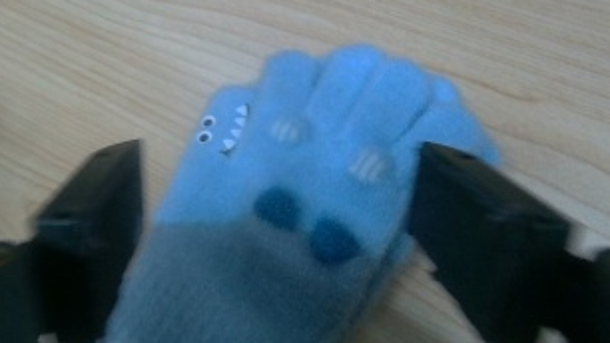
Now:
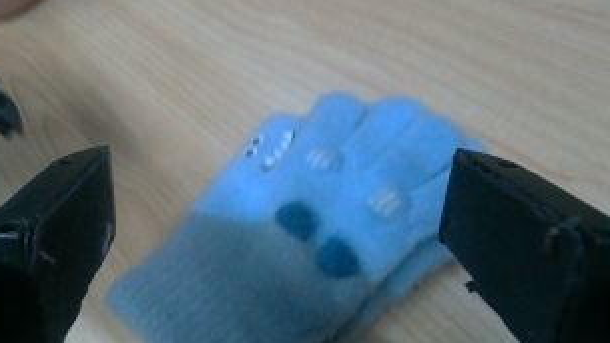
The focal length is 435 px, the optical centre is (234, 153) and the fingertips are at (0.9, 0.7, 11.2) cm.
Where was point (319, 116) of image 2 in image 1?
[272, 82]
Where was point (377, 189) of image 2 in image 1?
[357, 154]
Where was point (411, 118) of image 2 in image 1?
[371, 67]
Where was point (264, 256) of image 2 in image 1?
[251, 258]
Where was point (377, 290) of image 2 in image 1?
[382, 265]
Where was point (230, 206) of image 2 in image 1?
[199, 206]
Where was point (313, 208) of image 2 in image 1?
[293, 189]
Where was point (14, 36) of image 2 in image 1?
out of view
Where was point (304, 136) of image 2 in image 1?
[260, 108]
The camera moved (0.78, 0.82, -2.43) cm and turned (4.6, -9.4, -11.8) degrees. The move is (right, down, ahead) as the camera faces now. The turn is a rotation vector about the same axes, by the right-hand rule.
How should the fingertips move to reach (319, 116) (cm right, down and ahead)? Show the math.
Same point in image 1: (272, 82)
Lens distortion: small
With the camera's turn undone = (272, 82) rotated by (-4.6, 9.4, 11.8) degrees = (355, 133)
Parallax in x = 355 - 319 = 36 px
Pixels from centre = 355 - 234 = 121 px
Depth = (focal length * move right - pixels from centre * move ahead) / parallax = (435 * 0.78 - 121 * (-2.43)) / 36 = (339.3 - (-294.03)) / 36 = 633.33 / 36 = 17.6 cm
Right of the camera = (x - centre x) * depth / focal length = (319 - 234) * 17.6 / 435 = 3.4 cm
Down from the camera = (y - centre y) * depth / focal length = (116 - 153) * 17.6 / 435 = -1.5 cm
Offset = (right, down, depth) - fingertips = (3.4, -1.5, 17.6) - (0.9, 0.7, 11.2) = (2.5, -2.2, 6.4) cm
Between the fingers? no
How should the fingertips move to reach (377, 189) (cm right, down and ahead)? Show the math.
Same point in image 1: (357, 154)
Lens distortion: small
With the camera's turn undone = (357, 154) rotated by (-4.6, 9.4, 11.8) degrees = (432, 225)
Parallax in x = 432 - 377 = 55 px
Pixels from centre = 432 - 234 = 198 px
Depth = (focal length * move right - pixels from centre * move ahead) / parallax = (435 * 0.78 - 198 * (-2.43)) / 55 = (339.3 - (-481.14)) / 55 = 820.44 / 55 = 14.9 cm
Right of the camera = (x - centre x) * depth / focal length = (377 - 234) * 14.9 / 435 = 4.9 cm
Down from the camera = (y - centre y) * depth / focal length = (189 - 153) * 14.9 / 435 = 1.2 cm
Offset = (right, down, depth) - fingertips = (4.9, 1.2, 14.9) - (0.9, 0.7, 11.2) = (4.0, 0.5, 3.7) cm
Between the fingers? no
